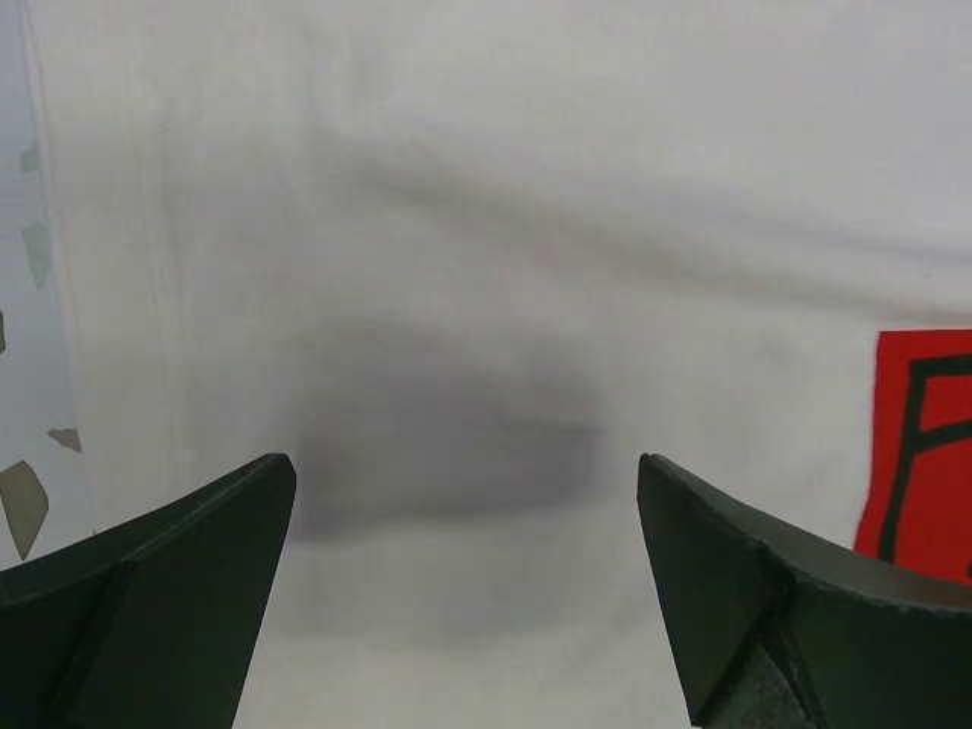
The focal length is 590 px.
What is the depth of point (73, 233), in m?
0.138
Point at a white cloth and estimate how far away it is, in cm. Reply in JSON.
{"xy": [463, 254], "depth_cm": 15.2}
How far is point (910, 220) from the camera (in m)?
0.166
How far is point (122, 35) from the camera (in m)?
0.131
